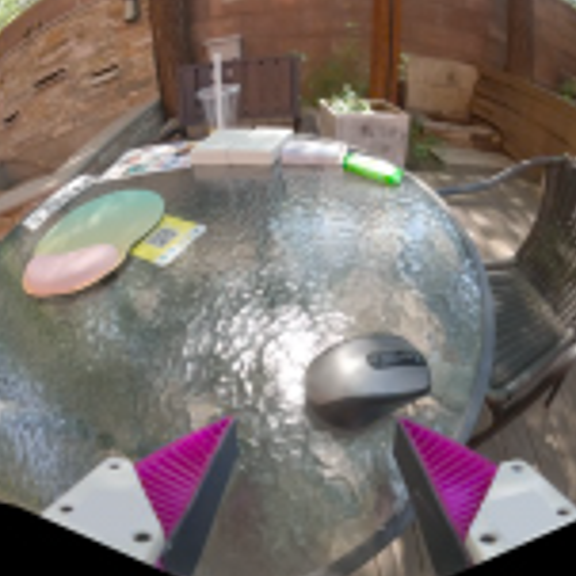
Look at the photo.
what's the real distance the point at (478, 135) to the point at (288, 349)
approximately 130.3 inches
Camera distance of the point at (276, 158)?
approximately 20.9 inches
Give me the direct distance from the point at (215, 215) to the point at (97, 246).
approximately 6.2 inches
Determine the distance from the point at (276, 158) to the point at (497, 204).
approximately 78.4 inches
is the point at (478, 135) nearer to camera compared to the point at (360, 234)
no
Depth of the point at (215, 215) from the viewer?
approximately 16.6 inches
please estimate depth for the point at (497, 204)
approximately 73.9 inches
